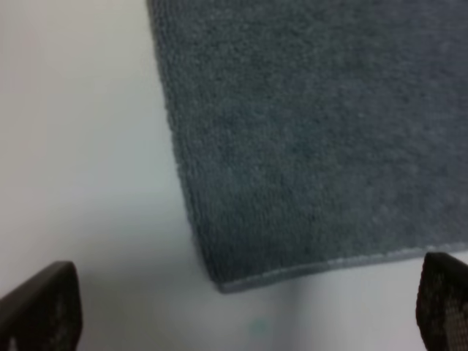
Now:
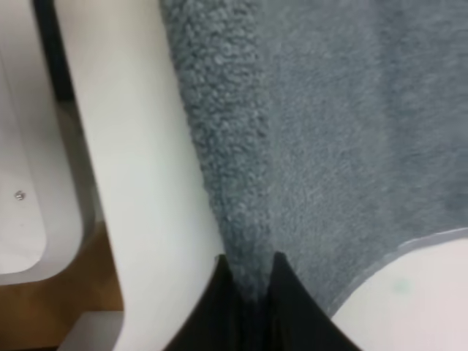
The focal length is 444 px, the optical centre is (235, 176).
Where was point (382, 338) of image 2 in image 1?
out of view
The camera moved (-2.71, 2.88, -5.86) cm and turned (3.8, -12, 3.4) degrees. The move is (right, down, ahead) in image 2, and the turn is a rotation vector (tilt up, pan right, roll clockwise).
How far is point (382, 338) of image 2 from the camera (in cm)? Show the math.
In image 1: out of view, so can't triangulate
Depth ≈ 26.4 cm
